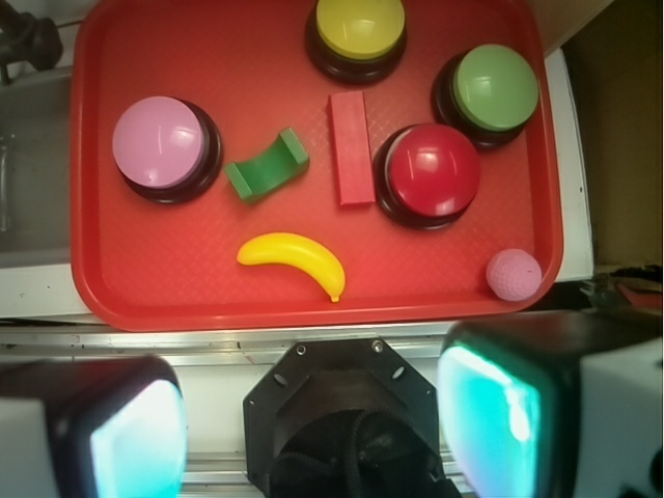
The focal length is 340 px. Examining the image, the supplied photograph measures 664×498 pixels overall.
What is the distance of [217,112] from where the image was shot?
0.946 ft

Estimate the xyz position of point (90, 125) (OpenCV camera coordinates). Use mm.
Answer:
(-192, -110, 280)

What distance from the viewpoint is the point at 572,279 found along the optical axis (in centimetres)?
29.1

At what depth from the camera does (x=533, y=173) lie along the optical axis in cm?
29.2

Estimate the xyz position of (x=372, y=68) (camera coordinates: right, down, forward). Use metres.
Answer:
(0.048, -0.153, 0.277)

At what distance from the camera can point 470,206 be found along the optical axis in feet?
0.956

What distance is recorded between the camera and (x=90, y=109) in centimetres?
28.1

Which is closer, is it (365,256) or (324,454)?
(324,454)

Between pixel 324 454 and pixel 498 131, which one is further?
pixel 498 131

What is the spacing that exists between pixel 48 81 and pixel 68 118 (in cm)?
4.6

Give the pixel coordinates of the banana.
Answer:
(292, 259)

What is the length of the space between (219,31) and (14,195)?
9.21 inches

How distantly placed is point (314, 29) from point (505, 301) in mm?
272

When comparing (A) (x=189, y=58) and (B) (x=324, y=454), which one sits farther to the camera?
(A) (x=189, y=58)

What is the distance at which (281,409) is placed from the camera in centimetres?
26.2

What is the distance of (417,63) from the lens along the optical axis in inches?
11.62

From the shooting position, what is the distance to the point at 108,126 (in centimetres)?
28.5

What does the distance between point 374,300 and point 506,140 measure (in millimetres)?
175
